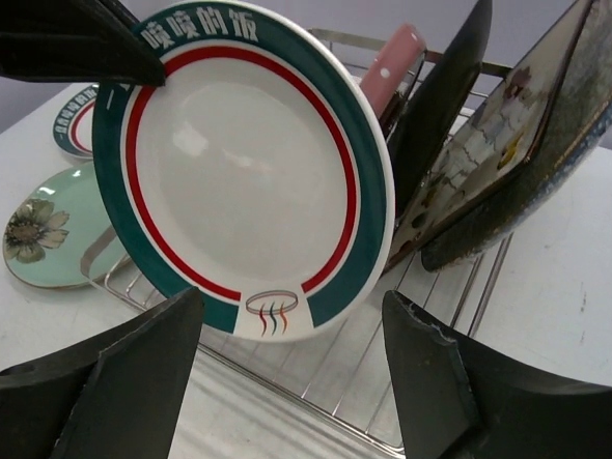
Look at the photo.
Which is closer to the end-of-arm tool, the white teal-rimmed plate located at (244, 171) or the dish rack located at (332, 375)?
white teal-rimmed plate
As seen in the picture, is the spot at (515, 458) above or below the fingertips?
below
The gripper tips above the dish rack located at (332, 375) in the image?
yes
